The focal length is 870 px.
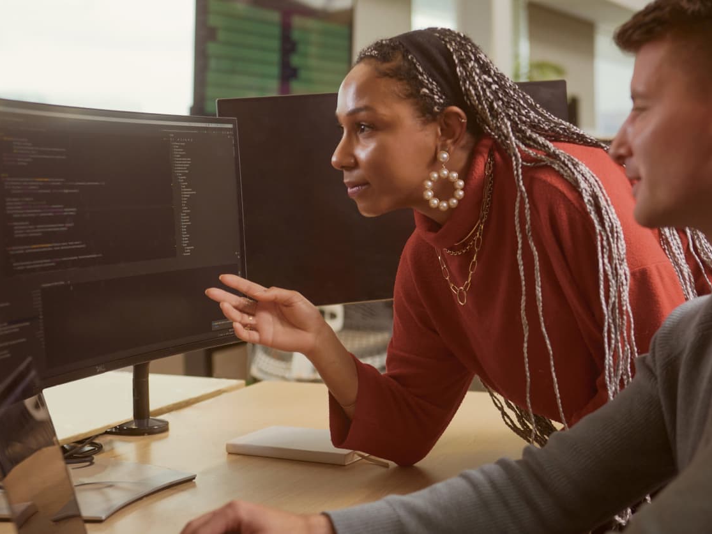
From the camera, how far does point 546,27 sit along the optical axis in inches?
228

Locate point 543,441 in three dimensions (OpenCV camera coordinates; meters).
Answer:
(0.28, 0.26, 1.32)

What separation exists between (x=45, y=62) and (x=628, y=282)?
198 cm

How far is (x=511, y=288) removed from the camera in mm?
1223

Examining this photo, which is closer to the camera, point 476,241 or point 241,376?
point 476,241

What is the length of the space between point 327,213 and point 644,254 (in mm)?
598

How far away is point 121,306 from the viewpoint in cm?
113

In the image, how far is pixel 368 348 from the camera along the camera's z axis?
9.39 ft

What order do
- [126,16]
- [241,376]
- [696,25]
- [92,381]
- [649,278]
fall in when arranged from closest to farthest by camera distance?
1. [696,25]
2. [649,278]
3. [92,381]
4. [126,16]
5. [241,376]

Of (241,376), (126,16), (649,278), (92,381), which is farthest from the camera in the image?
(241,376)

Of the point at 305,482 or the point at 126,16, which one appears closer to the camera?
the point at 305,482

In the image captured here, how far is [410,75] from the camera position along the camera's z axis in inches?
48.0

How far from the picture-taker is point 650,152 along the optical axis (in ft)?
2.45

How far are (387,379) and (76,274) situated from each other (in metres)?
0.51

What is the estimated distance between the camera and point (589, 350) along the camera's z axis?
46.7 inches

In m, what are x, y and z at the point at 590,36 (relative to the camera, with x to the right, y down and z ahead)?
(1.69, -1.67, 6.33)

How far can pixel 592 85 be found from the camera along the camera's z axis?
6.50 metres

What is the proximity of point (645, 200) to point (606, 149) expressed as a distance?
575 millimetres

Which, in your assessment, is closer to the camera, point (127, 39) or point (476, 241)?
point (476, 241)

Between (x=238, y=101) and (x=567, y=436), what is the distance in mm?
875

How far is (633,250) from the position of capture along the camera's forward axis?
3.65ft

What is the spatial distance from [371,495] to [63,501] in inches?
15.9

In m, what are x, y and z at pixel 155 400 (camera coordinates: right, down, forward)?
(-0.36, 0.24, 1.58)
